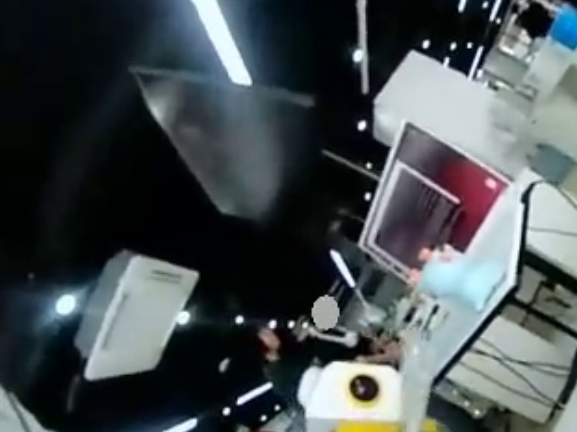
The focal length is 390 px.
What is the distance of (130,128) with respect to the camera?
2.317m

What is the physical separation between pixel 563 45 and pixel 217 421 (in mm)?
6244

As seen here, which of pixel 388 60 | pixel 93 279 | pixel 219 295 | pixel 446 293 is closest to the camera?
pixel 446 293

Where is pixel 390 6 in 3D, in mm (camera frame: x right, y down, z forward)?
(1001, -2462, 3942)

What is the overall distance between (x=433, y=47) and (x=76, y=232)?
513.6 centimetres

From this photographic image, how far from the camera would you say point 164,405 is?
170.52 inches

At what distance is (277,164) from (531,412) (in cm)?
172.0

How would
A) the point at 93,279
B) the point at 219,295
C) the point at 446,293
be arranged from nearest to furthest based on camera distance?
the point at 446,293, the point at 93,279, the point at 219,295

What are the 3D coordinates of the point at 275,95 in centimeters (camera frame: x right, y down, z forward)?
(-2.6, -17.5, 55.4)

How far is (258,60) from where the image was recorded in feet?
9.969

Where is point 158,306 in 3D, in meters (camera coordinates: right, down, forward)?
(-1.035, 0.654, 2.843)

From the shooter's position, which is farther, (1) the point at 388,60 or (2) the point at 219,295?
(1) the point at 388,60

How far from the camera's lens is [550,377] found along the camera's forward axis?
1.449 m

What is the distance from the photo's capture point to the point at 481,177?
60.8 cm

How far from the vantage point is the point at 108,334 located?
2.419 m

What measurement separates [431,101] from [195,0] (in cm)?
349.0

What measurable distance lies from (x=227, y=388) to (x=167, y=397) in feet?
3.898

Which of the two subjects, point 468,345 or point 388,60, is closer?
point 468,345

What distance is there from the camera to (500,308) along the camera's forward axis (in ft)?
1.391

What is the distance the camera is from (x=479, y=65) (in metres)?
4.992

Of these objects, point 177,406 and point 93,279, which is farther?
point 177,406

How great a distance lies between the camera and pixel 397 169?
0.741 m

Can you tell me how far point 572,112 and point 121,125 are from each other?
373.1 centimetres
